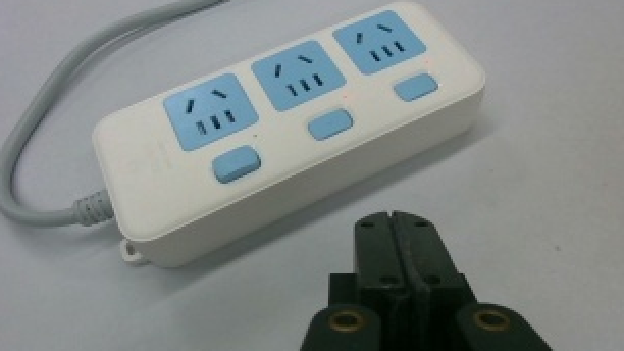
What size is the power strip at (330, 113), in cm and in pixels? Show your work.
Actual size ≈ 16.5 cm
Edges: (112, 203), (471, 55)
Size in the image = √((471 - 112)² + (203 - 55)²) = 388 px
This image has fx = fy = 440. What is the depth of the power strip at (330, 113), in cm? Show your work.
Depth = focal length × actual size / size in the image = 440 × 16.5 / 388 = 18.7 cm
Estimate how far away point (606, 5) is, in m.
0.262
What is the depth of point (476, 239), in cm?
19.1
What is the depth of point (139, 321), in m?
0.178
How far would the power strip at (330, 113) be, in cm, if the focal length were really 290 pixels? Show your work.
Depth = focal length × actual size / size in the image = 290 × 16.5 / 388 = 12.3 cm
